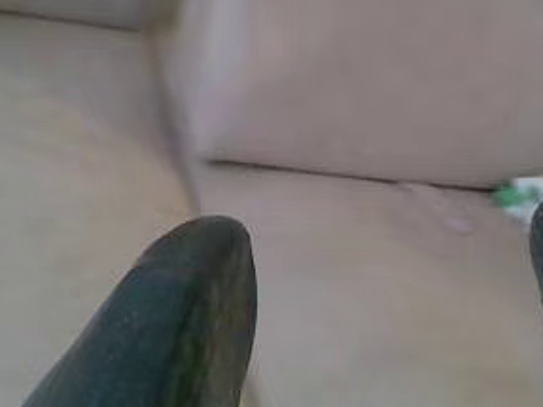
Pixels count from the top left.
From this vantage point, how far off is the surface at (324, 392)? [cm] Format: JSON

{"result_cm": 72}

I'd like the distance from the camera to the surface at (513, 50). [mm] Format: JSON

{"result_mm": 996}

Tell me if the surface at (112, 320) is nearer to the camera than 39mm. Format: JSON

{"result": false}

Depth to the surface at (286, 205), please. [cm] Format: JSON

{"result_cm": 91}

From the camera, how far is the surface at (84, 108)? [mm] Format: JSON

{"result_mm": 958}

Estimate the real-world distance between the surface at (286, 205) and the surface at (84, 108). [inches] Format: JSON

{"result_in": 11}

